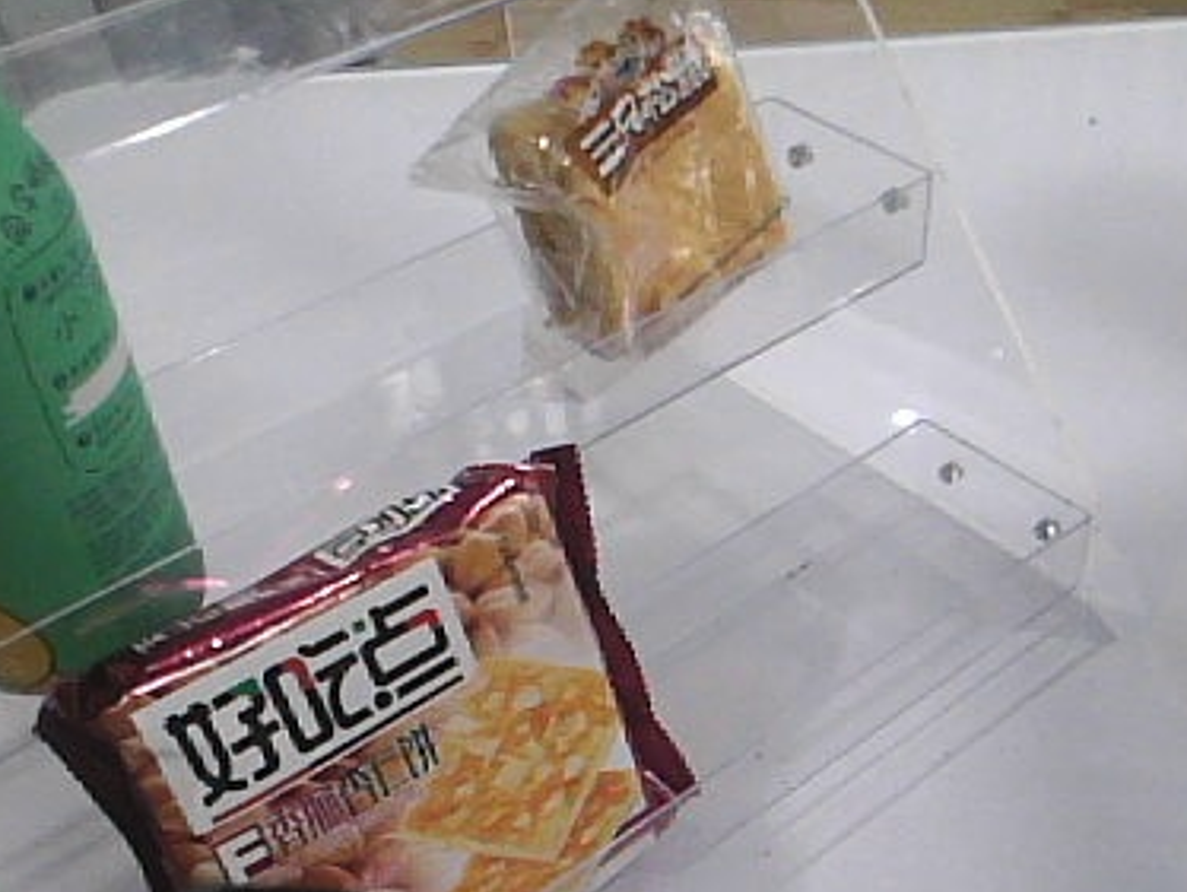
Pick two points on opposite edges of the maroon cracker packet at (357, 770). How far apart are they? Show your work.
True size ≈ 13.6 cm
Opposite edges: (151, 882), (620, 628)
Size in pixels = √((620 - 151)² + (882 - 628)²) = 533 px
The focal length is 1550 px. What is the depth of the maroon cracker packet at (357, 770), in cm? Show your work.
Depth = focal length · true size / size in pixels = 1550 · 13.6 / 533 = 39.5 cm
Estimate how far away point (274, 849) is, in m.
0.373
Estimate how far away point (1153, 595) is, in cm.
53.5
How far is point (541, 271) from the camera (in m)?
0.466
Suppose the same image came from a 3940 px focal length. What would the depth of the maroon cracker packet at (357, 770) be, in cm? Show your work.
Depth = focal length · true size / size in pixels = 3940 · 13.6 / 533 = 100.5 cm
